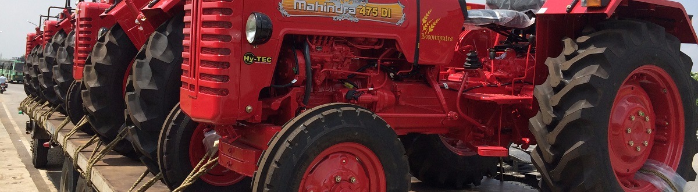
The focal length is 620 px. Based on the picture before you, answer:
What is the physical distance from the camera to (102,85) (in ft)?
19.7

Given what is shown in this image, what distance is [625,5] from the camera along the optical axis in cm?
423

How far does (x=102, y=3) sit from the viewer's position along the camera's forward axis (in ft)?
25.6

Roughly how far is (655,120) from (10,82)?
4317cm

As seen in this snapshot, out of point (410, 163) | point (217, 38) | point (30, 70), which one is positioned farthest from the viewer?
point (30, 70)

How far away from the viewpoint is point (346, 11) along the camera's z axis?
386cm

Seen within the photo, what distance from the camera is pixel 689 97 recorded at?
4457 millimetres

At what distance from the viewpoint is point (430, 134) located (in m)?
5.68

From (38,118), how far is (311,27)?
6.94m

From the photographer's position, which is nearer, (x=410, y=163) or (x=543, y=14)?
(x=543, y=14)

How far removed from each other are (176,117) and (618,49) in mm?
2964

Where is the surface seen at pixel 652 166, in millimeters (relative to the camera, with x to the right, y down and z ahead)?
(2152, 496, 4422)

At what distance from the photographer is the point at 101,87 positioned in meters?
6.02

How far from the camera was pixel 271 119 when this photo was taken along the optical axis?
3.95m

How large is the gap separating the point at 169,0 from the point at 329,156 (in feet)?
8.06

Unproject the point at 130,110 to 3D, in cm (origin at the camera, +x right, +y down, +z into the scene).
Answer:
(-168, 11, 479)

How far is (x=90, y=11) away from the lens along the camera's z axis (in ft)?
24.9

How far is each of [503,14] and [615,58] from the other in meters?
1.01

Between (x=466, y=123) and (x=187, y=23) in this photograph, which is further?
(x=466, y=123)

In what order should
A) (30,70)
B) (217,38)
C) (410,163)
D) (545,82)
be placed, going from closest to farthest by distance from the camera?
(217,38)
(545,82)
(410,163)
(30,70)

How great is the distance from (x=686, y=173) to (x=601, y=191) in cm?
97

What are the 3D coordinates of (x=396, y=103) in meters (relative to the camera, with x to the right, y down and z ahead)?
(0.33, 0.05, 4.27)

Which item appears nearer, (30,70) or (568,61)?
(568,61)
